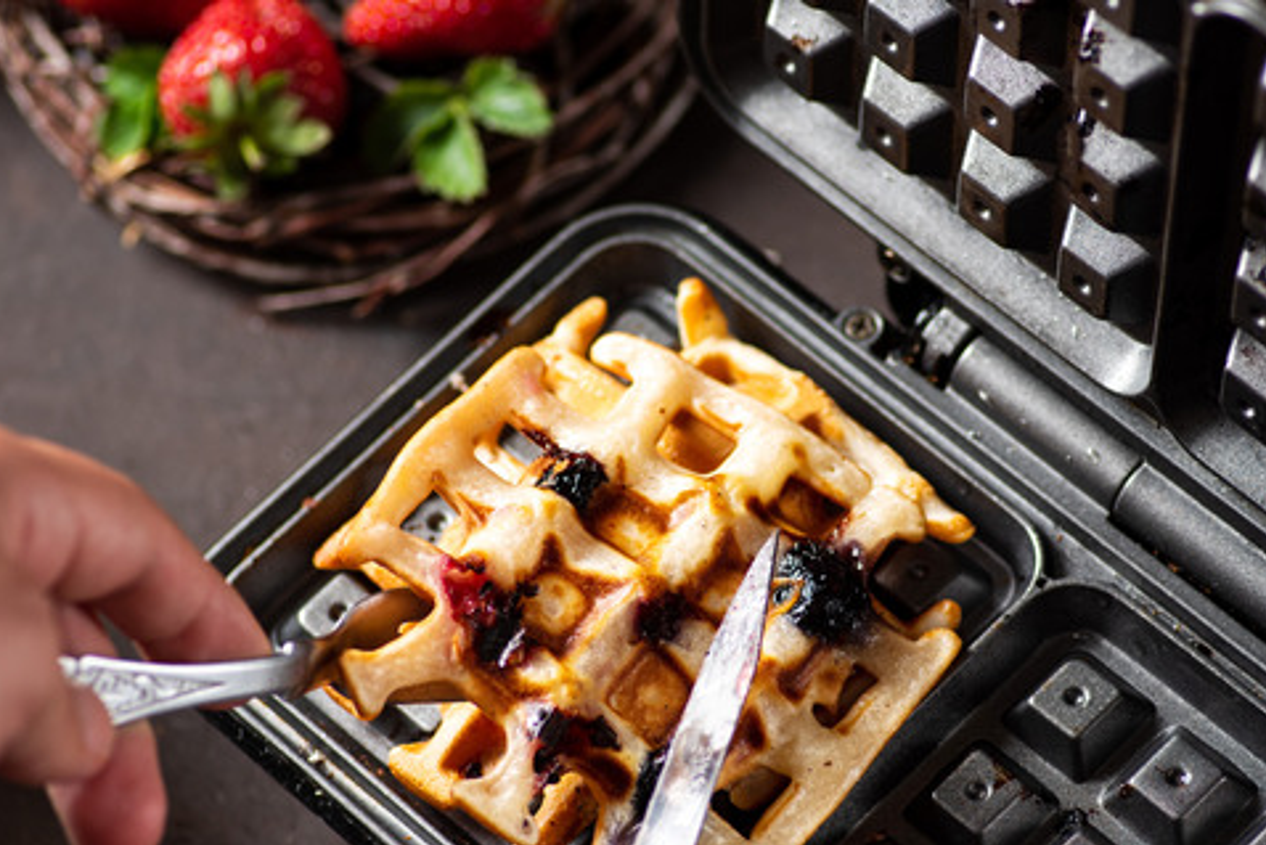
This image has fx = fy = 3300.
<question>How far away does the green strawberry leaf @ x=454, y=125 sit from the point where this was shot (cm)?</question>
<answer>70.7cm</answer>
<question>Find the distance between the spot at x=581, y=451 and the camera. In cm, please.</question>
<answer>62.3cm</answer>
<question>Next, the distance between the waffle iron hinge @ x=1158, y=512 and the metal fork @ x=239, y=674. In cm, please.</question>
<answer>17.8cm</answer>
<question>At what distance from the camera does the waffle iron hinge appear (cm)?</question>
<answer>62.0cm</answer>
<question>What's the spatial distance between the green strawberry leaf @ x=454, y=125 and the spot at x=817, y=777 (cm)?</question>
<answer>18.6cm</answer>
<question>Check: the metal fork nearer than 38cm to camera? Write 1 for yes and 0 for no.</question>
<answer>0</answer>
